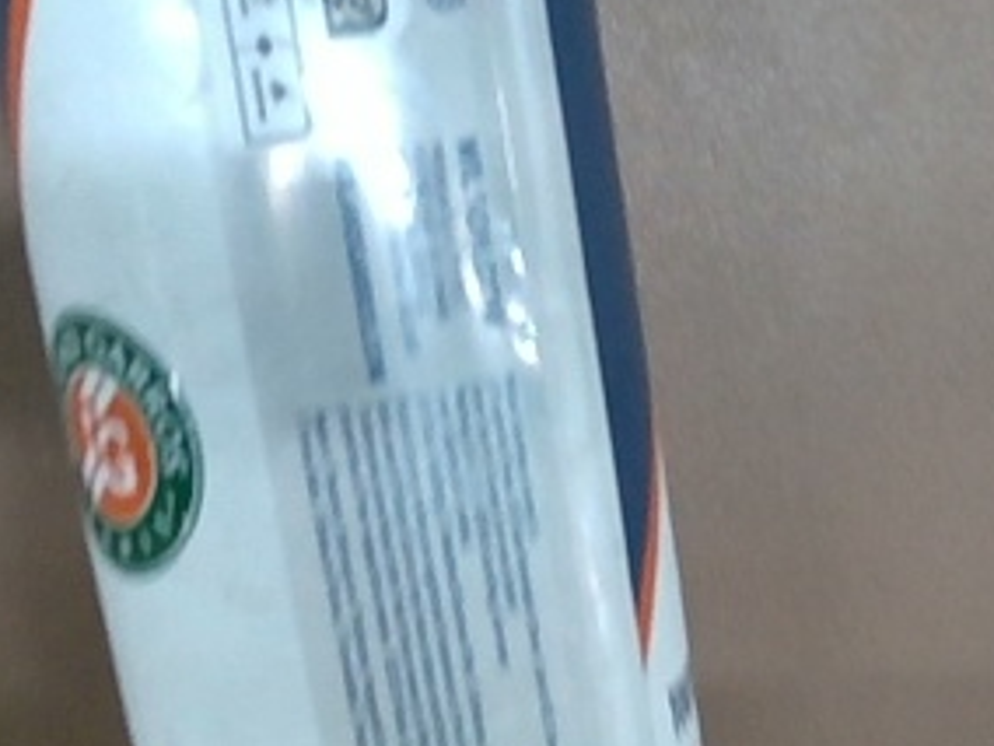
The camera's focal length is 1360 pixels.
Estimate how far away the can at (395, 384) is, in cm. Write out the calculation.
Physical span: about 6.2 cm
Endpoints: (69, 432), (644, 349)
Span in pixels = sqrt((644 - 69)^2 + (432 - 349)^2) = 581 px
Distance = focal length * physical span / span in pixels = 1360 * 6.2 / 581 = 14.5 cm
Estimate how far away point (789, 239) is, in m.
0.213
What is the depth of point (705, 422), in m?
0.217
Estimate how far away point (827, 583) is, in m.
0.223
